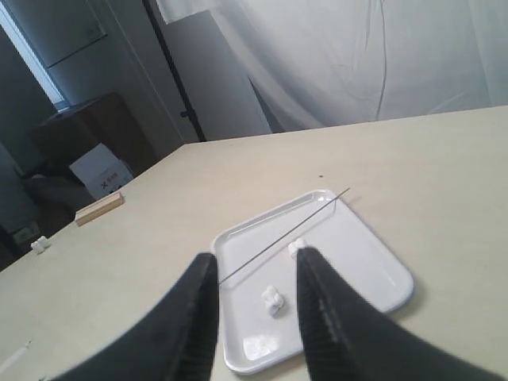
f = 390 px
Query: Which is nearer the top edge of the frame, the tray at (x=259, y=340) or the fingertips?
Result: the fingertips
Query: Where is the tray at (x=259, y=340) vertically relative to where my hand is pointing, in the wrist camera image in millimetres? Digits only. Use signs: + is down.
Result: 213
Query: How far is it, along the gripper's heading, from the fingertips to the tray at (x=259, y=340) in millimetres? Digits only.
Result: 202
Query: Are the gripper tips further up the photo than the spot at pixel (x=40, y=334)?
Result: yes
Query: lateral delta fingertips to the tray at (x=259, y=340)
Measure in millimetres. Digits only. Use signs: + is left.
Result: -8
